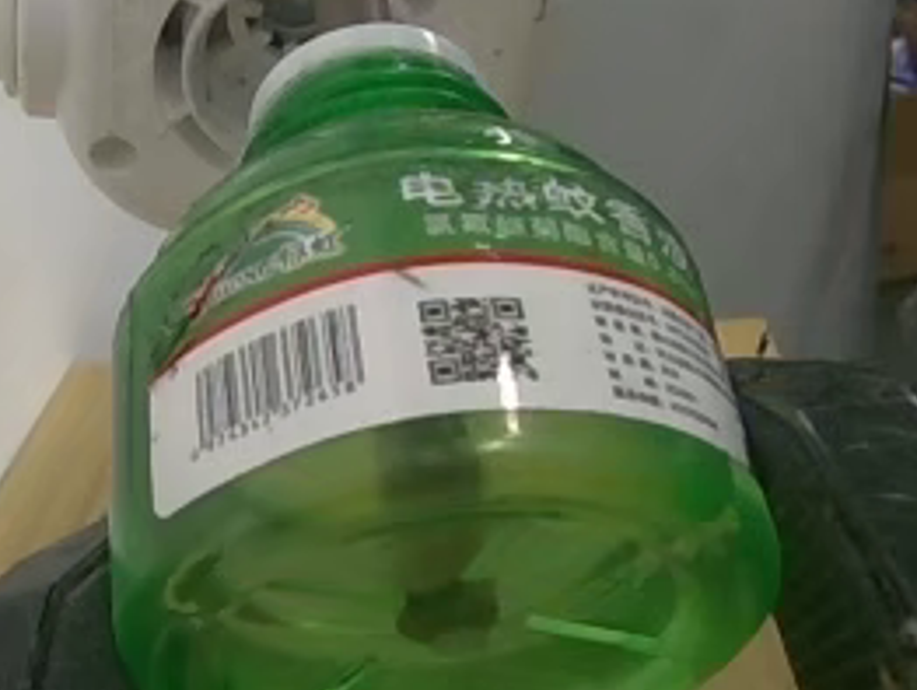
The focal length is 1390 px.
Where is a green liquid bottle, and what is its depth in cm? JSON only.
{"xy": [442, 513], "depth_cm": 7.2}
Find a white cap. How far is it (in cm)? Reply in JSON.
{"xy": [362, 40], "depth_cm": 10.5}
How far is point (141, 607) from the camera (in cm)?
7.9
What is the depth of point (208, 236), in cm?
8.6
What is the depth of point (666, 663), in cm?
8.9
